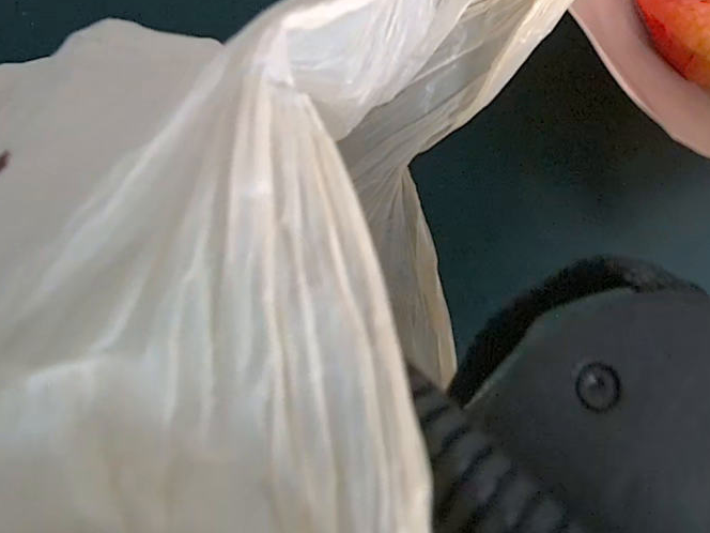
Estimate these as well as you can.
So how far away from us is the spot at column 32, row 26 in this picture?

Approximately 290 millimeters.

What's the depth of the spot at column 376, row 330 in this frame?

Depth: 93 millimeters.

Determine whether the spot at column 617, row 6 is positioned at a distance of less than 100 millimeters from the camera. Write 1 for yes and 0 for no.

0

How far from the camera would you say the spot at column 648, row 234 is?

356 millimeters or so.

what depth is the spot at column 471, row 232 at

332 millimeters from the camera.

